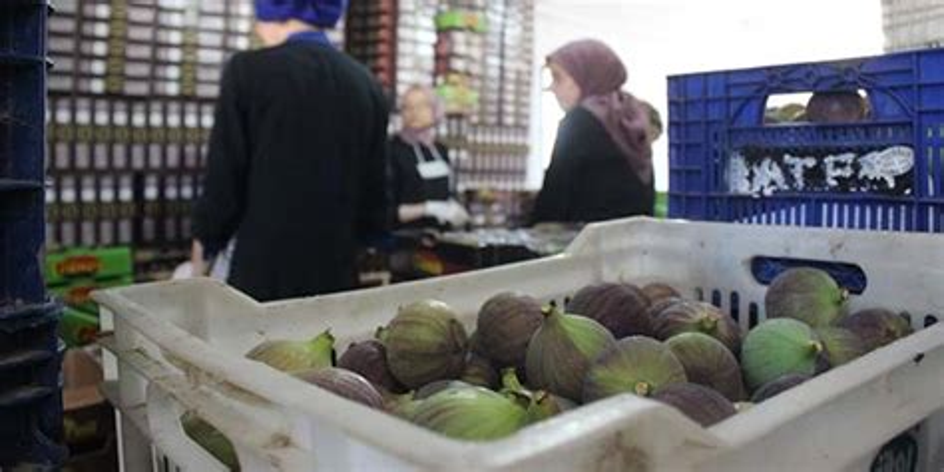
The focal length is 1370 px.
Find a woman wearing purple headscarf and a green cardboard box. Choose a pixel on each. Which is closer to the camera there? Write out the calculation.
Woman wearing purple headscarf: at (596, 140), depth ≈ 425.3 cm
Green cardboard box: at (88, 265), depth ≈ 475.6 cm
Comparison: 425.3 < 475.6
Closer to the camera: woman wearing purple headscarf
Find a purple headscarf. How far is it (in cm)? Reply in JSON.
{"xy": [610, 100], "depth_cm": 439.0}
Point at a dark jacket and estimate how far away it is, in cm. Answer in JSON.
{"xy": [295, 170], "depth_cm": 371.0}
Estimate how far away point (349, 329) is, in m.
2.521
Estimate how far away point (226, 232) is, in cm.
382.9
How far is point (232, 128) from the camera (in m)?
3.695
